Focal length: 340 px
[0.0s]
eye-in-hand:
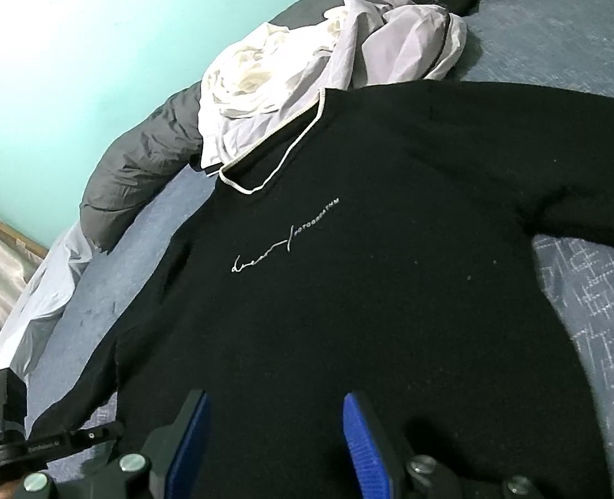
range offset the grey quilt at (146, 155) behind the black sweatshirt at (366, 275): 67.8 cm
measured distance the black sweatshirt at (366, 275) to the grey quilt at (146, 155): 89.2 cm
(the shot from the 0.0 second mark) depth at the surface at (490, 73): 29.7 cm
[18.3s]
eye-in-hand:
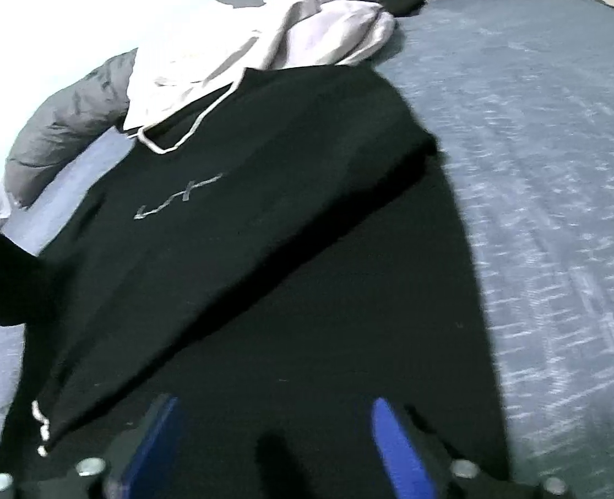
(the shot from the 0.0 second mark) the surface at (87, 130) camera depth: 117.4 cm
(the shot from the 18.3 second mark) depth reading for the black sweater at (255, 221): 22.3 cm
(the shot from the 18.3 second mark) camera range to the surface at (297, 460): 12.2 cm
